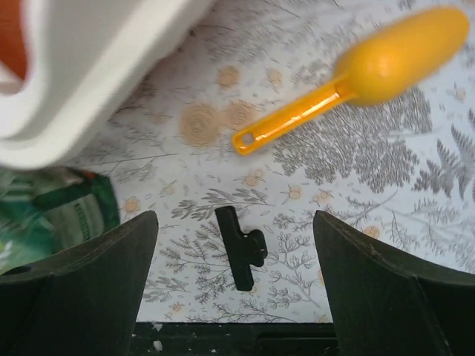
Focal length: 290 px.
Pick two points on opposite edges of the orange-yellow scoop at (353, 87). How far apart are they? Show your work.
Physical size ~ 4.8 cm
Edge pixels: (337, 61), (364, 104)
Size in pixels = sqrt((364 - 337)**2 + (104 - 61)**2) = 51 px
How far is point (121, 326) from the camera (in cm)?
10.5
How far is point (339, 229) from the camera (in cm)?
11.5
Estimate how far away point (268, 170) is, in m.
0.30
